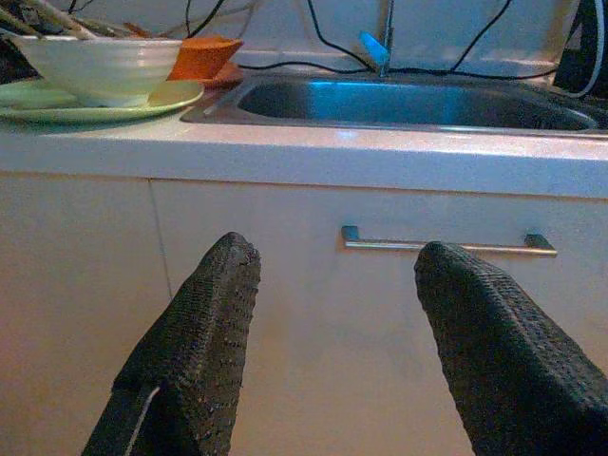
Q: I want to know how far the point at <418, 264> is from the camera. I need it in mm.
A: 105 millimetres
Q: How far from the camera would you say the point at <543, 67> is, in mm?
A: 779 millimetres
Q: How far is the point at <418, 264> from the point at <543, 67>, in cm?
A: 88.2 centimetres
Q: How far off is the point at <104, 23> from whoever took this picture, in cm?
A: 76.8 centimetres
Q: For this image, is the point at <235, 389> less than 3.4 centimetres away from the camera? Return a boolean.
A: false
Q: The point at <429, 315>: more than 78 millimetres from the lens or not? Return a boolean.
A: true
